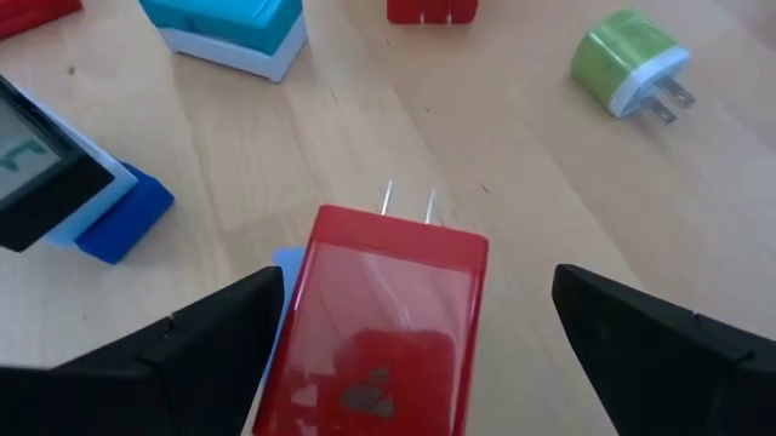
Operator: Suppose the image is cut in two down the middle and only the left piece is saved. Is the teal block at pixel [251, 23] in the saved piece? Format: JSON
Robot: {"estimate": "yes"}
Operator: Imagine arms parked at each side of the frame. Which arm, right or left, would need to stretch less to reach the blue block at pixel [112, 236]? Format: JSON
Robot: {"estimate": "left"}
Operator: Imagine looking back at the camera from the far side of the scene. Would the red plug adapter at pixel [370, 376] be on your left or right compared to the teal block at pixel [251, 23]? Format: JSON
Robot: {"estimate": "left"}
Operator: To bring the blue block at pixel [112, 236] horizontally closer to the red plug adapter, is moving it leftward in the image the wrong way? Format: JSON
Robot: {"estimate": "yes"}
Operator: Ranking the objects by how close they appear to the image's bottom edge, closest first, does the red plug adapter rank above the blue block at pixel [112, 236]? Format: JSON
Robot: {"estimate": "yes"}
